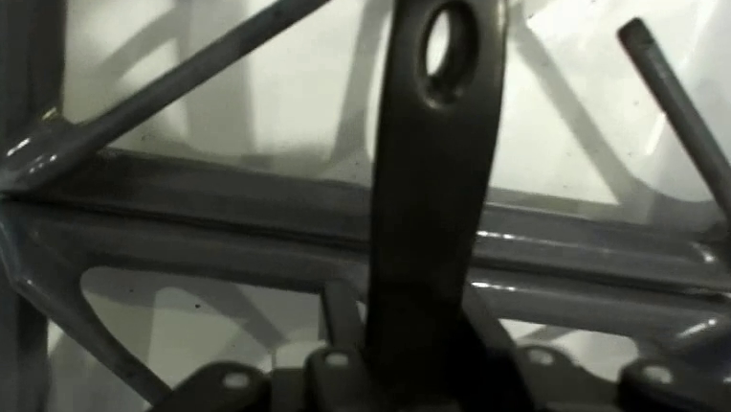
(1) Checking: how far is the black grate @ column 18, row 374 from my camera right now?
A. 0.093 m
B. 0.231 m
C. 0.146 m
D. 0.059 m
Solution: B
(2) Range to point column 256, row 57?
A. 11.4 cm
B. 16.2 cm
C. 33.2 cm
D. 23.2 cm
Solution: D
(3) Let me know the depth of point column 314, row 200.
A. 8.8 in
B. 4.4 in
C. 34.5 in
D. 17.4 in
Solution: A
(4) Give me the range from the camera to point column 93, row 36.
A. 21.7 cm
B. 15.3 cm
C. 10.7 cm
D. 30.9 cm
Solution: A
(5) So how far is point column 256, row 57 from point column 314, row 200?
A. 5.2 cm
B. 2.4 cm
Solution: A
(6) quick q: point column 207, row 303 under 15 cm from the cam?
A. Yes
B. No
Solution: B
